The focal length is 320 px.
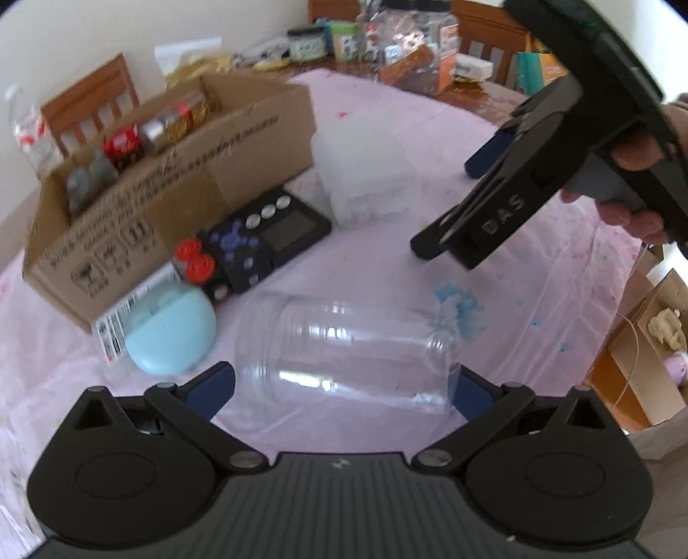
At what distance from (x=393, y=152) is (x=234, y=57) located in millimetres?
1366

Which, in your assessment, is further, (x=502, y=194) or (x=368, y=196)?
(x=368, y=196)

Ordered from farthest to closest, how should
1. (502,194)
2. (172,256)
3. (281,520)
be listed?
(172,256), (502,194), (281,520)

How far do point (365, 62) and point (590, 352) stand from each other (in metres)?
0.564

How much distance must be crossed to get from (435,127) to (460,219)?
22.2 centimetres

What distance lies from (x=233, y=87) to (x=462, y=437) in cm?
37.8

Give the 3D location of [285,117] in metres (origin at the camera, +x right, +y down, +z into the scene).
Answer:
(-0.040, -0.126, 0.211)

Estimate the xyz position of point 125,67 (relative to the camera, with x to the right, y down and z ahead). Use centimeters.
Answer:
(-77.9, -80.1, 74.9)

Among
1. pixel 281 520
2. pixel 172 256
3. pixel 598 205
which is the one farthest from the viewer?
pixel 172 256

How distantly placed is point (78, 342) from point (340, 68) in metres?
0.540

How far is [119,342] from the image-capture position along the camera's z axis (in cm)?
17.1

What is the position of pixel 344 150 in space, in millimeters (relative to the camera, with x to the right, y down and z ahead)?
(3, -98, 214)

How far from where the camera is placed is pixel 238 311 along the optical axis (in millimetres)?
189

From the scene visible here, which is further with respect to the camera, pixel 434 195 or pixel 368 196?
pixel 434 195

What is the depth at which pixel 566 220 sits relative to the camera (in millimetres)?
207

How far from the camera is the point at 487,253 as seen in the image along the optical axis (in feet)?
0.417

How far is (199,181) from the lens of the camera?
0.637 feet

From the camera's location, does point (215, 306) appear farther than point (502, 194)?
Yes

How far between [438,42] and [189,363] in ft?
1.418

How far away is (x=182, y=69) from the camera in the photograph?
1.393ft

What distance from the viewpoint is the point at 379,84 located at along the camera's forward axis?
1.252ft

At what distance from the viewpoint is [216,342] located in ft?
0.583

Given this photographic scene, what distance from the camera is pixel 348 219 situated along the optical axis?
21.2 cm
